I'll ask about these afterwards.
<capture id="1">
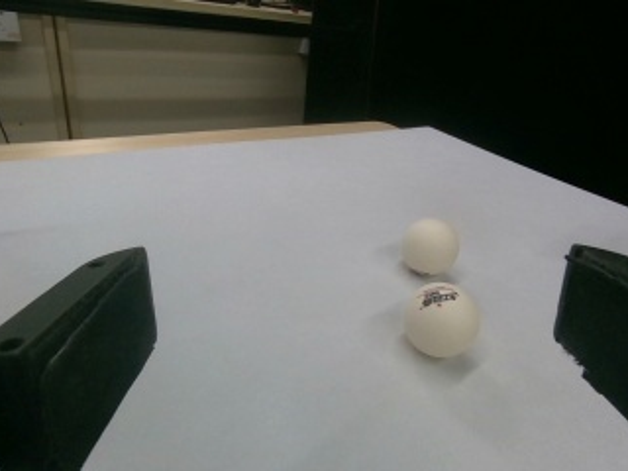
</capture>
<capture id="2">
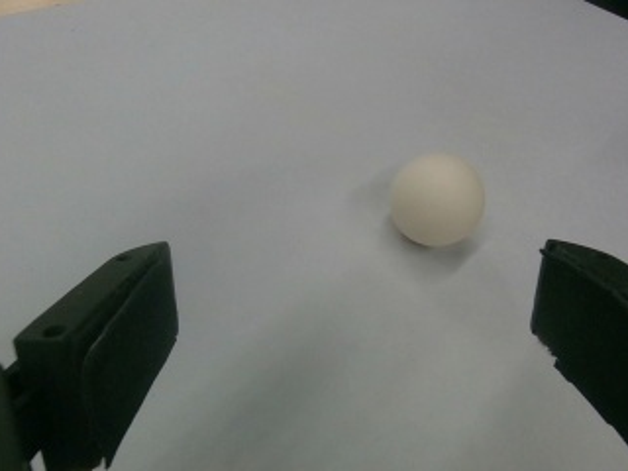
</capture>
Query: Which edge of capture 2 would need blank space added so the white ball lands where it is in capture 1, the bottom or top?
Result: top
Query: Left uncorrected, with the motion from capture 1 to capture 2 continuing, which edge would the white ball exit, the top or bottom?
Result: top
